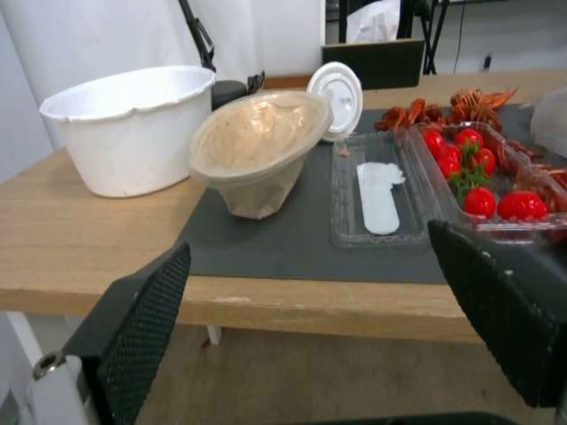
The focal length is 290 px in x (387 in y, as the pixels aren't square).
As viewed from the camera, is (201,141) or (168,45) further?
(168,45)

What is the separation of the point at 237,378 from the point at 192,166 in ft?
3.06

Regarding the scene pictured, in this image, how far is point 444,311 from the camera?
21.7cm

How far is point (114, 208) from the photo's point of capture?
37.3cm

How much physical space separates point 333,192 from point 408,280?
12.6 cm

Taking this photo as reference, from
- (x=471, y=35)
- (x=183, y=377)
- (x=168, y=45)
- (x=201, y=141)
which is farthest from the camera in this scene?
(x=471, y=35)

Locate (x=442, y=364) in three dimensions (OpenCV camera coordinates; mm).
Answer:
(582, 406, 1038)

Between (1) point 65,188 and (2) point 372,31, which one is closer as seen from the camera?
(1) point 65,188

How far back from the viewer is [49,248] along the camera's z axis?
32.3cm

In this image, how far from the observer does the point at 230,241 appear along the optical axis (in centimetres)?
30.1

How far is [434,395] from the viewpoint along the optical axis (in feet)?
3.15

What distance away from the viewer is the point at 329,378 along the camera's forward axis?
1.03 meters

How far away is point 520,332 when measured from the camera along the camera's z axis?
0.07 metres

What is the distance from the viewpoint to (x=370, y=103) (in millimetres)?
621

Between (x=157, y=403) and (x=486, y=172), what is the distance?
1117 mm

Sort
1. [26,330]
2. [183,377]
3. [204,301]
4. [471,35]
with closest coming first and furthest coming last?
[204,301], [26,330], [183,377], [471,35]

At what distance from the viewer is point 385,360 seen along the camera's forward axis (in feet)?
3.50

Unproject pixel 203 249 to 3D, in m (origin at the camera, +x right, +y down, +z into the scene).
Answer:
(-0.081, 0.026, 0.296)

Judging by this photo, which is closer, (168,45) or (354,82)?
(354,82)

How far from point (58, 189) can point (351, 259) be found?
0.43 m

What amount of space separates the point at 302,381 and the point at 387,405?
0.959 ft

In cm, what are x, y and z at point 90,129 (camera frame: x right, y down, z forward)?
(-22.3, -7.5, 33.3)

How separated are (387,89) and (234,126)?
463mm
